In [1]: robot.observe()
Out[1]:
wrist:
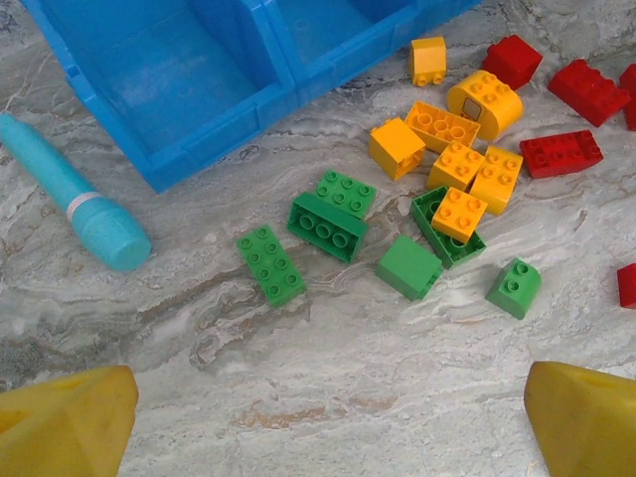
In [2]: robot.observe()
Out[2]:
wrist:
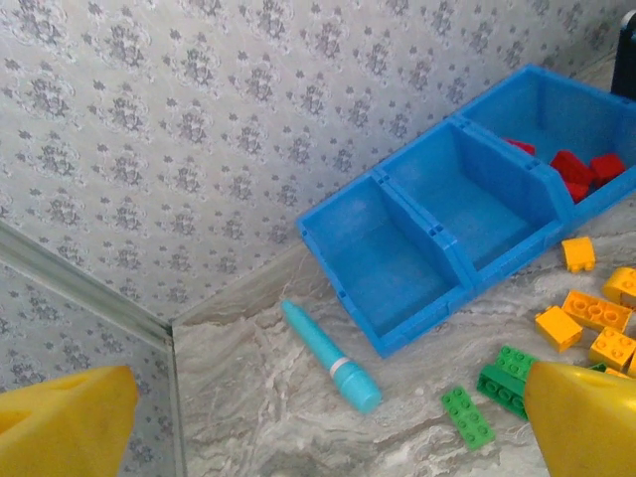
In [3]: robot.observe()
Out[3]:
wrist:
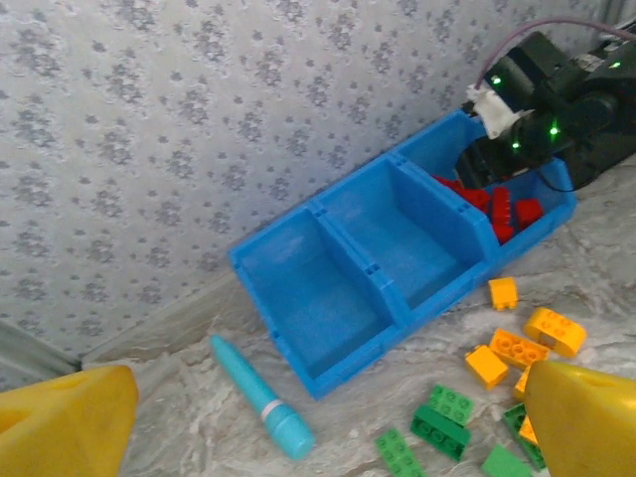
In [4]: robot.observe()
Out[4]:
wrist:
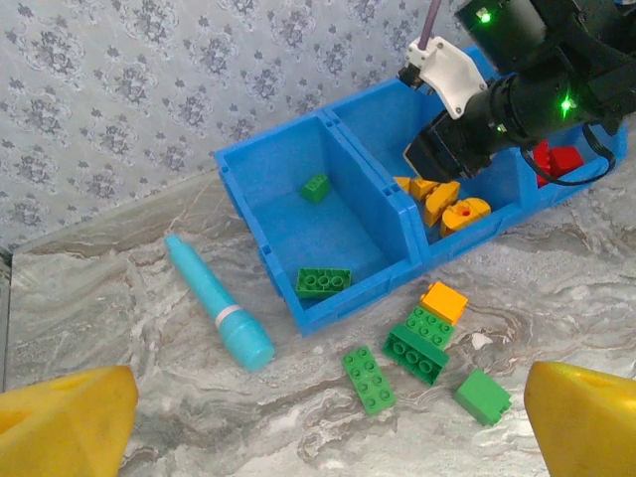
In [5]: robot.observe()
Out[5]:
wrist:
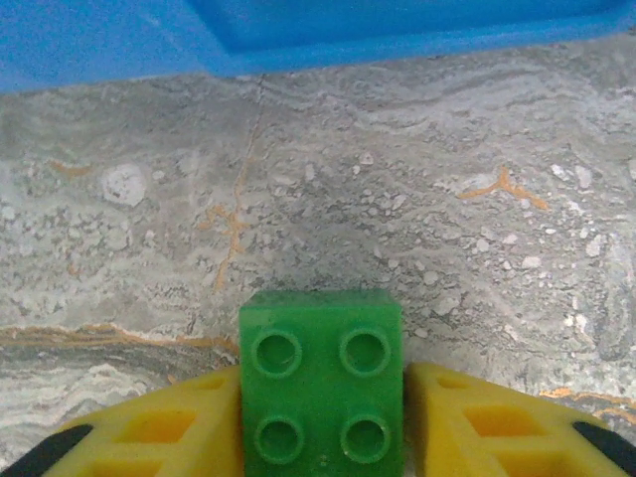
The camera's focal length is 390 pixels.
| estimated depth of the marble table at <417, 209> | 9.3 centimeters |
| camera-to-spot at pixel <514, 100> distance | 9.2 centimeters |
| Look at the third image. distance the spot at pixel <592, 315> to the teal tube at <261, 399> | 45.0 centimeters |
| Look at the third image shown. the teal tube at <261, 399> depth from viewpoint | 51.6 centimeters |
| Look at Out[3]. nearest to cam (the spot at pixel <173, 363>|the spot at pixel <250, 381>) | The spot at pixel <250, 381> |
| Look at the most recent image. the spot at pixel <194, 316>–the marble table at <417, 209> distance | 6.0 centimeters |
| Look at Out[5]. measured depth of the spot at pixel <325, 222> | 9.3 centimeters |
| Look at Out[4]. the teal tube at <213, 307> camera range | 45.1 centimeters |
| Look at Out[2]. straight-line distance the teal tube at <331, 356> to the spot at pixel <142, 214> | 37.3 centimeters |
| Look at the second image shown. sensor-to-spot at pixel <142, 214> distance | 62.5 centimeters |
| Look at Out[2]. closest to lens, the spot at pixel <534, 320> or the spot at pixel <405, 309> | The spot at pixel <534, 320> |
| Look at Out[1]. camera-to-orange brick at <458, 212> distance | 30.0 centimeters |
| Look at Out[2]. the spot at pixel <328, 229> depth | 65.5 centimeters |
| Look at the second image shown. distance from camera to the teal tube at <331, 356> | 54.7 centimeters |
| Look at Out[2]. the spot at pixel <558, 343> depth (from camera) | 45.1 centimeters |
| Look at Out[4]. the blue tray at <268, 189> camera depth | 55.7 centimeters |
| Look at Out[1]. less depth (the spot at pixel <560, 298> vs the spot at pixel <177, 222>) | The spot at pixel <560, 298> |
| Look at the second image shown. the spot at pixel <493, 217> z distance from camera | 60.9 centimeters |
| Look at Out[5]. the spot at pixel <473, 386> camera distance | 7.6 centimeters |
